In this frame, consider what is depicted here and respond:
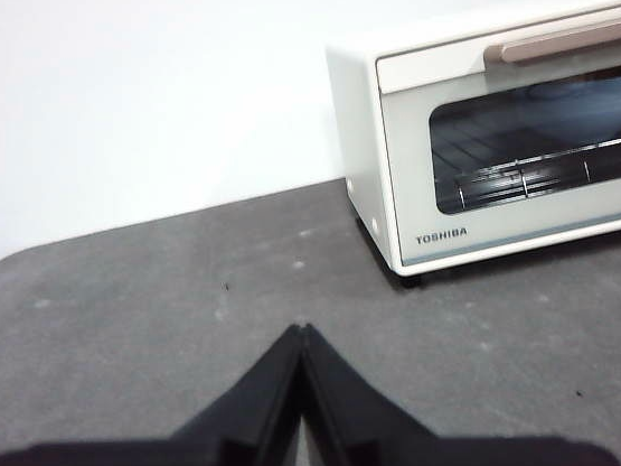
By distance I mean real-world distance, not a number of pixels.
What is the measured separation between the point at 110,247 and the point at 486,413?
52.7 centimetres

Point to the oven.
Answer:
(516, 137)

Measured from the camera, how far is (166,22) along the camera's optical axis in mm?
648

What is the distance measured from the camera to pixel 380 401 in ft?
0.295

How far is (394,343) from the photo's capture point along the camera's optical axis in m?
0.379

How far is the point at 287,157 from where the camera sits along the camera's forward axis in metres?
0.730

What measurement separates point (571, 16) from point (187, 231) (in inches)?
19.22

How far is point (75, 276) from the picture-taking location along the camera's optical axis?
59.8cm

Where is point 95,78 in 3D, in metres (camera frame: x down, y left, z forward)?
(-0.200, 0.279, 0.660)

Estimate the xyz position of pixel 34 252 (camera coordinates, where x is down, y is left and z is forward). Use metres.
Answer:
(0.027, 0.384, 0.702)

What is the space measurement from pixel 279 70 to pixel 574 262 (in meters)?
0.440

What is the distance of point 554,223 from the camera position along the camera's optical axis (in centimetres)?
41.5

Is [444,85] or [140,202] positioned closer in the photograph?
[444,85]

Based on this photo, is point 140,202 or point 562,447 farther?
point 140,202

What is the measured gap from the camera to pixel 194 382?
37.8cm

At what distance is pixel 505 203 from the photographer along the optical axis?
0.405m

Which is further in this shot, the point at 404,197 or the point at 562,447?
the point at 404,197

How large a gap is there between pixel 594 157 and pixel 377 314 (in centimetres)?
20.7
